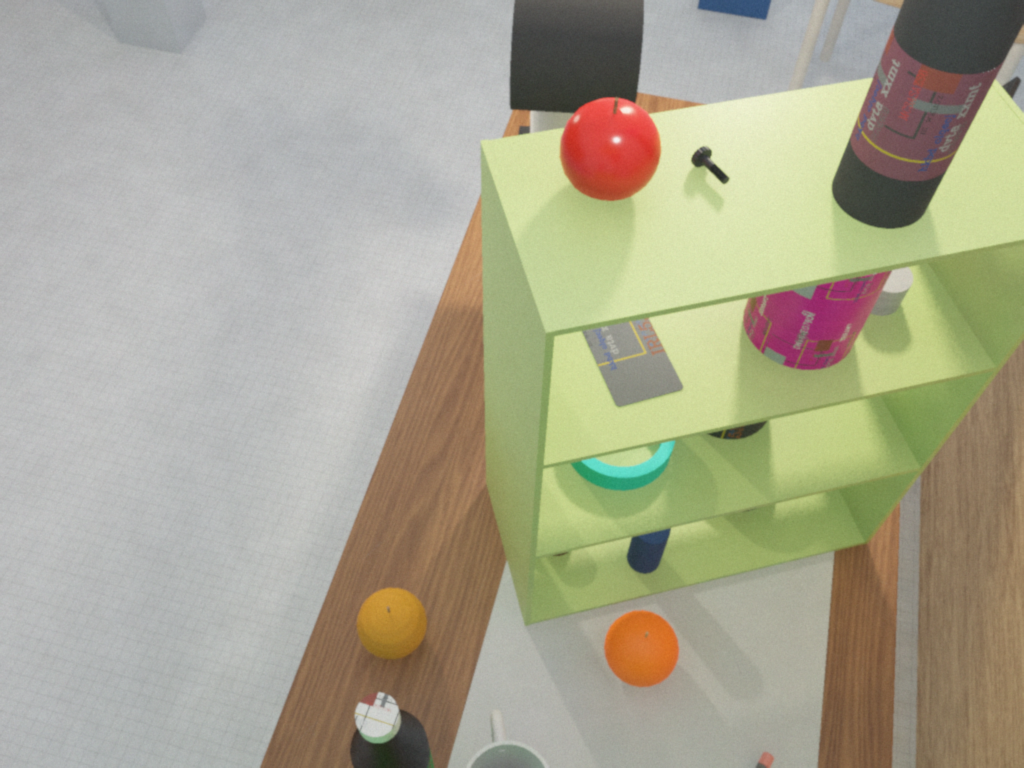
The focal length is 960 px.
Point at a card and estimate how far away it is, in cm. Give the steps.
Position in the image: (632, 361)
Opposite edges: (602, 374), (662, 346)
Size in the image = √((662 - 602)² + (374 - 346)²) = 66 px
Physical size ≈ 5.3 cm
Distance from the camera = focal length · physical size / size in the image = 960 · 5.3 / 66 = 77.1 cm
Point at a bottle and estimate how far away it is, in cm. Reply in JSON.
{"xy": [388, 736], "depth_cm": 66.0}
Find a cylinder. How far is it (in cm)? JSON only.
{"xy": [647, 551], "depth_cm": 91.6}
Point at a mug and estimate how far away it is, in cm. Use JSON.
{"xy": [505, 750], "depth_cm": 77.7}
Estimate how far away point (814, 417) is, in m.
0.882
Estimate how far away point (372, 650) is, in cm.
88.3
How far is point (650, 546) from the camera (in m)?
0.906
